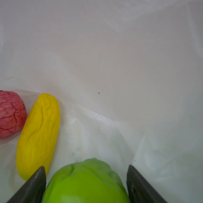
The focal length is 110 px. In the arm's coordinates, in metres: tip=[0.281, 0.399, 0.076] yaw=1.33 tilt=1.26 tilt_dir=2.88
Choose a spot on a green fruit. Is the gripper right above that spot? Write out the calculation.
Green fruit: pixel (85, 183)
Where the gripper would land: (84, 172)
Gap right in the picture ≈ 0.000 m
Gap up in the picture ≈ -0.011 m
Picture right, in the arm's axes = (cos(yaw), sin(yaw)) = (cos(1.33), sin(1.33)) = (0.238, 0.971)
Picture up, in the arm's axes = (-sin(yaw), cos(yaw)) = (-0.971, 0.238)
Move = gap right × picture right + gap up × picture up = 0.000 × (0.238, 0.971) + (-0.011) × (-0.971, 0.238) = (0.011, -0.003) m
Goal = tip + move = (0.281, 0.399) + (0.011, -0.003) = (0.292, 0.396) m
Length of the move = √(0.011² + (-0.003)²) = 0.011 m
Lined up (within 0.02 m)? 0.011 < 0.02, so yes
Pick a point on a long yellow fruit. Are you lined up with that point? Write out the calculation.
Long yellow fruit: pixel (39, 133)
Where the gripper would land: (84, 172)
Gap right in the picture ≈ -0.061 m
Gap up in the picture ≈ 0.057 m
Picture right, in the arm's axes = (cos(yaw), sin(yaw)) = (cos(1.33), sin(1.33)) = (0.238, 0.971)
Picture up, in the arm's axes = (-sin(yaw), cos(yaw)) = (-0.971, 0.238)
Move = gap right × picture right + gap up × picture up = -0.061 × (0.238, 0.971) + 0.057 × (-0.971, 0.238) = (-0.070, -0.046) m
Goal = tip + move = (0.281, 0.399) + (-0.070, -0.046) = (0.211, 0.353) m
Length of the move = √((-0.070)² + (-0.046)²) = 0.084 m
Lined up (within 0.02 m)? 0.084 ≥ 0.02, so no
